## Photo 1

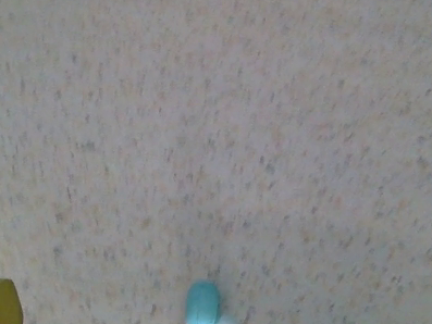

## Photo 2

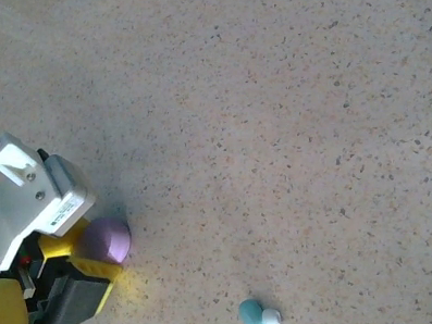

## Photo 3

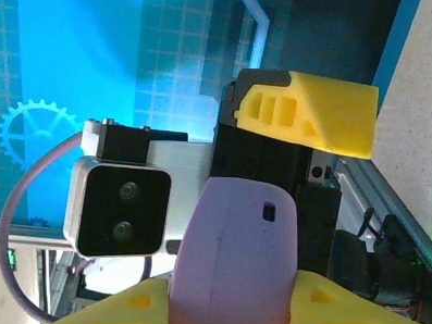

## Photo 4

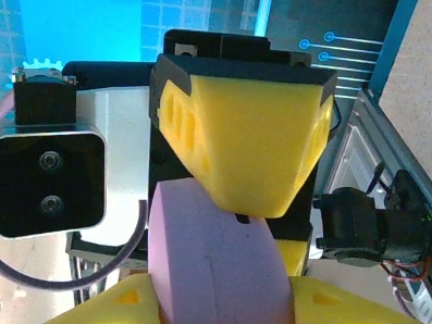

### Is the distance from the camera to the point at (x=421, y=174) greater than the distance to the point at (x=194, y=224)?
Yes

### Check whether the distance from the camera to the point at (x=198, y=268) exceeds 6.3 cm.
Yes

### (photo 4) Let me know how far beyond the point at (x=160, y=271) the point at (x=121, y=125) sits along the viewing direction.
9.4 cm

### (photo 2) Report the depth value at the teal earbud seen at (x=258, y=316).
26.8 cm

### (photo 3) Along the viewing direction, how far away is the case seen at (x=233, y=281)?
8.6 cm

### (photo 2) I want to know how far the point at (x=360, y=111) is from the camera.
26.3 cm

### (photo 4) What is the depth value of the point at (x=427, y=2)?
57.2 cm

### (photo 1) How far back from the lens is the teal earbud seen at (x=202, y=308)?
17.6 cm

